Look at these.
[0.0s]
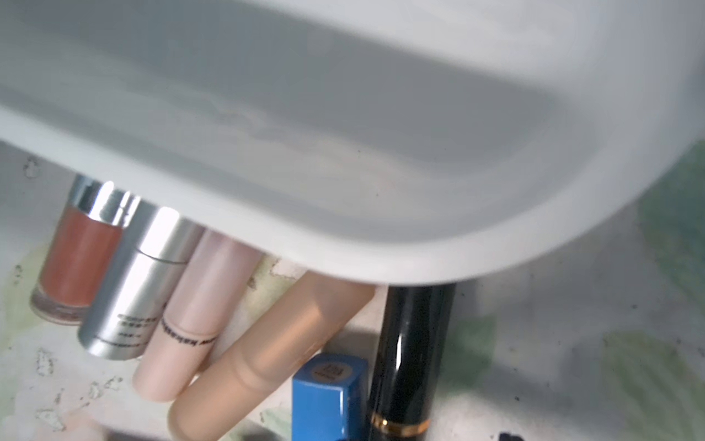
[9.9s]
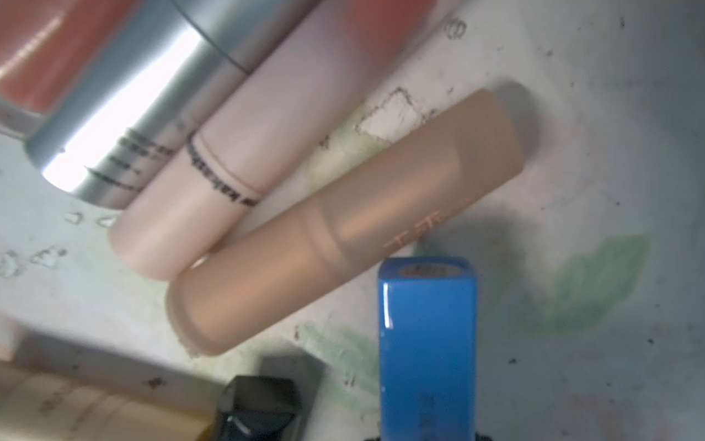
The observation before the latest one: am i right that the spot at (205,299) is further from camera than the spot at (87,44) no
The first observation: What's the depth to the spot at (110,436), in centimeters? 17.7 cm
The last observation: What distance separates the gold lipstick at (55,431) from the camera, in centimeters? 10.0 cm
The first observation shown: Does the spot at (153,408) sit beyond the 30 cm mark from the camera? no
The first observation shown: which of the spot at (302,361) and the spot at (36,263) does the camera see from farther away the spot at (36,263)
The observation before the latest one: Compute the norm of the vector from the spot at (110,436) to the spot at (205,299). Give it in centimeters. 9.6 cm
